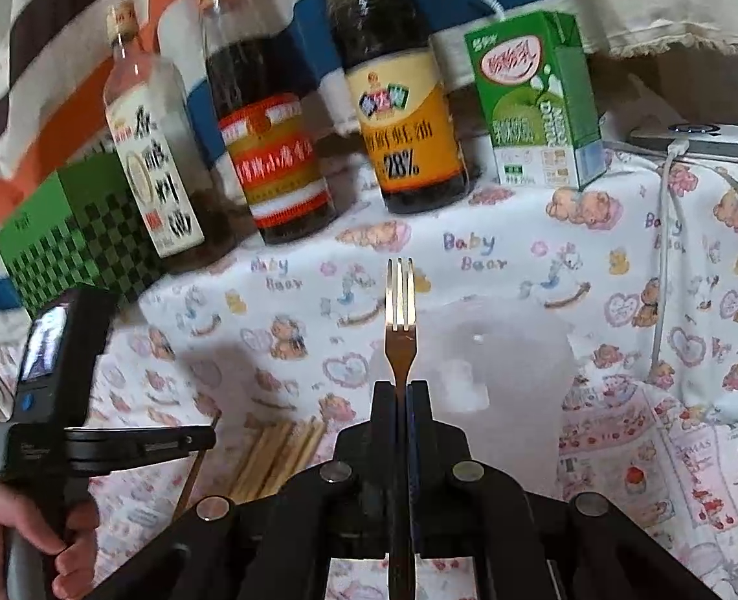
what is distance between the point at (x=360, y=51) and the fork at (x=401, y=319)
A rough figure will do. 18cm
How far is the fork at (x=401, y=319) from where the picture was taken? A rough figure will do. 12cm
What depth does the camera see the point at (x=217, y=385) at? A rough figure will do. 33cm
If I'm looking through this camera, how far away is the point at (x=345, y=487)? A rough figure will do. 8cm
